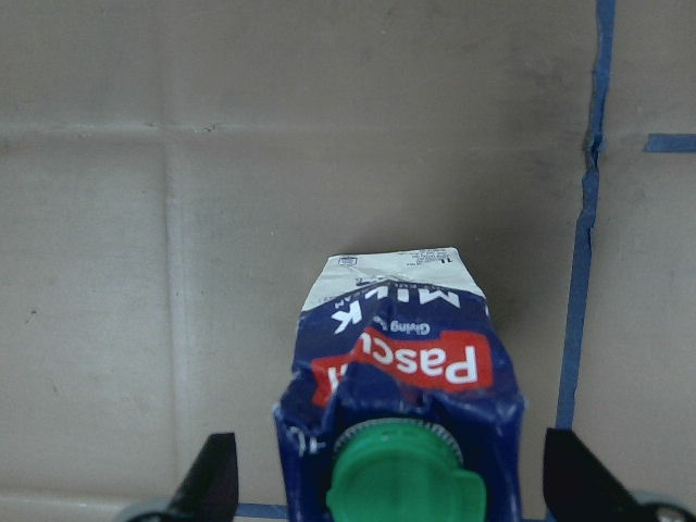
### Find the milk. Give the pixel, then the depth in meters.
column 398, row 336, 0.143 m

